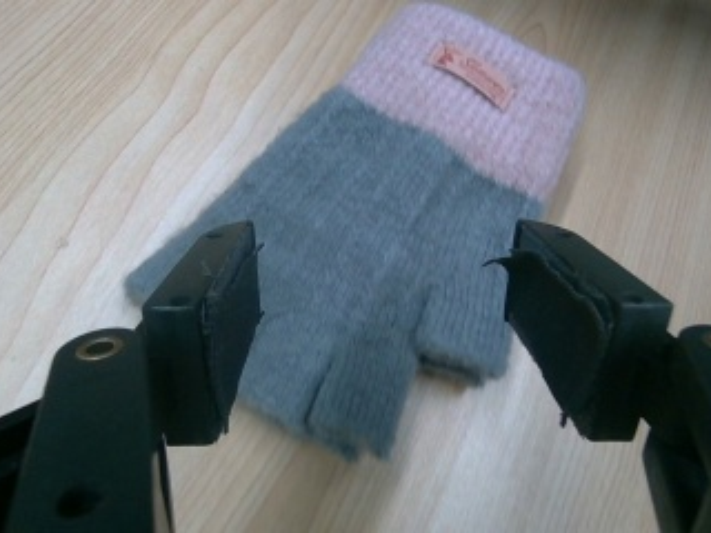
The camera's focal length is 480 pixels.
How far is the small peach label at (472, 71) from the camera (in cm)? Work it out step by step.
True size ≈ 3.1 cm
Edges: (437, 49), (512, 97)
Apparent size = √((512 − 437)² + (97 − 49)²) = 89 px
Depth = focal length × true size / apparent size = 480 × 3.1 / 89 = 16.7 cm
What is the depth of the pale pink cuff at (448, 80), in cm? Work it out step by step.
True size ≈ 7.9 cm
Edges: (372, 41), (569, 143)
Apparent size = √((569 − 372)² + (143 − 41)²) = 222 px
Depth = focal length × true size / apparent size = 480 × 7.9 / 222 = 17.1 cm
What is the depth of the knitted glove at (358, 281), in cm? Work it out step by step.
True size ≈ 15.9 cm
Edges: (240, 397), (573, 73)
Apparent size = √((573 − 240)² + (397 − 73)²) = 465 px
Depth = focal length × true size / apparent size = 480 × 15.9 / 465 = 16.4 cm
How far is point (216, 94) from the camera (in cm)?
19.9
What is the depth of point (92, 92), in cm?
19.2
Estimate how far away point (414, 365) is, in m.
0.155
